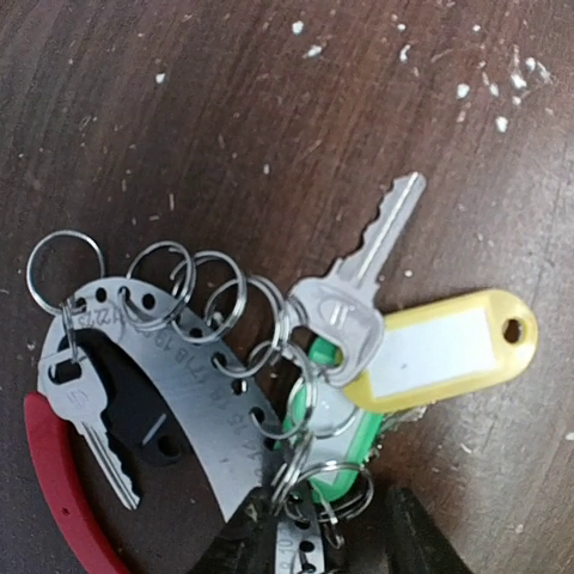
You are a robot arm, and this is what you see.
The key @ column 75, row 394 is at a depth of 9.9 centimeters.
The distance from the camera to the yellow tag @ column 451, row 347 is 9.0 centimeters.
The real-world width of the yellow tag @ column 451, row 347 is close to 2.2 centimeters.
